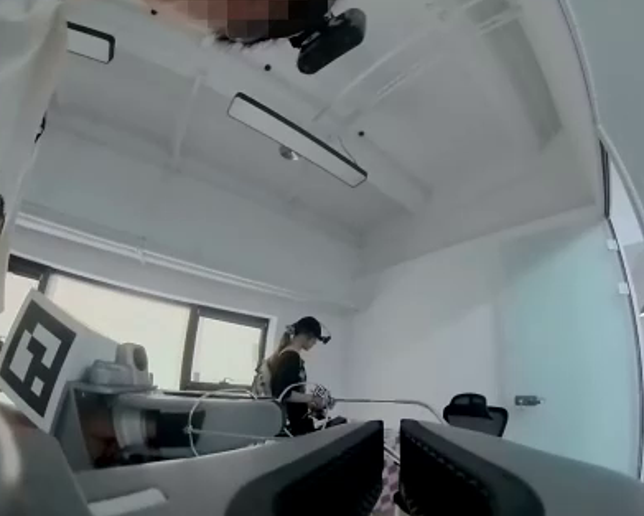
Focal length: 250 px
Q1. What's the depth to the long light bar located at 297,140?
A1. 6 ft

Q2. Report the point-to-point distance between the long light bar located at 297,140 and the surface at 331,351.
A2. 7 ft

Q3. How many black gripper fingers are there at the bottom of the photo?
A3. There are two black gripper fingers at the bottom.

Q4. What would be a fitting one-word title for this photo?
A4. Workspace

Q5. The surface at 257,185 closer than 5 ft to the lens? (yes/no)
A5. no

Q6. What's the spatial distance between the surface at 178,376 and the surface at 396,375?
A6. 7 ft

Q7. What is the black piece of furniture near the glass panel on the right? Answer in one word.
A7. Chair

